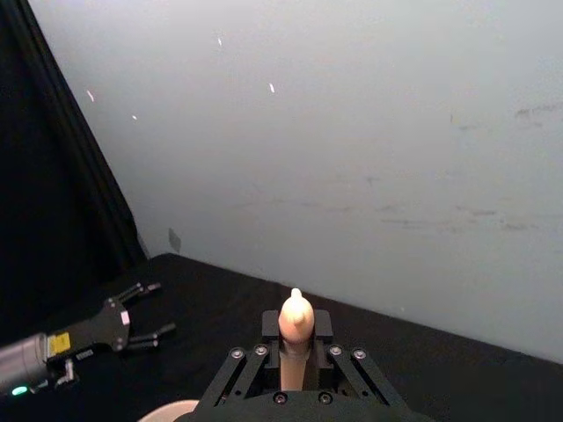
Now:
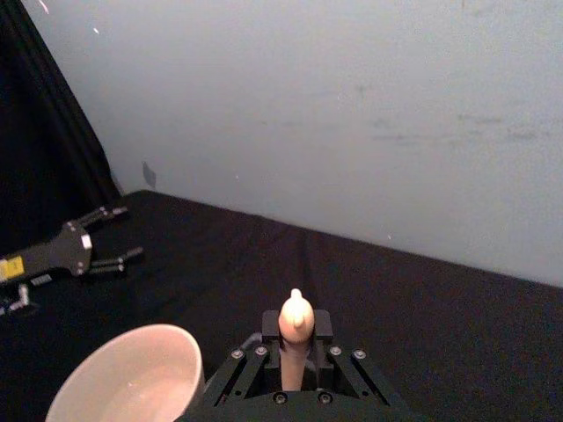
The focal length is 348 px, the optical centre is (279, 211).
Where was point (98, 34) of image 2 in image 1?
[135, 120]
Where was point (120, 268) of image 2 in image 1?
[155, 344]
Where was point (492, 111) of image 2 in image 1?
[486, 204]
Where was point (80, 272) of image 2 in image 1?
[120, 347]
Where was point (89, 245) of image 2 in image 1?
[127, 321]
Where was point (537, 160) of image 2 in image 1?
[532, 248]
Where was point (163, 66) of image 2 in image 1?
[192, 149]
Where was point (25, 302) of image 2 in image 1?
[71, 377]
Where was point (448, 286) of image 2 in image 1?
[460, 361]
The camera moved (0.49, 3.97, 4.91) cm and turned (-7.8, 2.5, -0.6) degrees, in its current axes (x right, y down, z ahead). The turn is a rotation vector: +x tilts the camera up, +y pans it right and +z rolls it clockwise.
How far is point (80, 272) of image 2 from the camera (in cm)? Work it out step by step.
Match in image 1: (120, 347)
Lens distortion: small
With the camera's turn undone = (120, 347) rotated by (7.8, -2.5, 0.6) degrees = (107, 295)
Disparity in x = 107 - 80 = 27 px
Pixels from centre = 107 - 279 = -172 px
Depth = (focal length × move right - pixels from centre × move ahead) / disparity = (348 × 0.49 - (-172) × 4.91) / 27 = (170.52 - (-844.52)) / 27 = 1015.04 / 27 = 37.6 cm
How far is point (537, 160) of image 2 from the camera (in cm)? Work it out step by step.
Match in image 1: (532, 248)
Lens distortion: small
With the camera's turn undone = (532, 248) rotated by (7.8, -2.5, 0.6) degrees = (508, 203)
Disparity in y = 203 - 160 = 43 px
Pixels from centre = 203 - 211 = -8 px
Depth = (focal length × move down - pixels from centre × move ahead) / disparity = (348 × 3.97 - (-8) × 4.91) / 43 = (1381.56 - (-39.28)) / 43 = 1420.84 / 43 = 33.0 cm
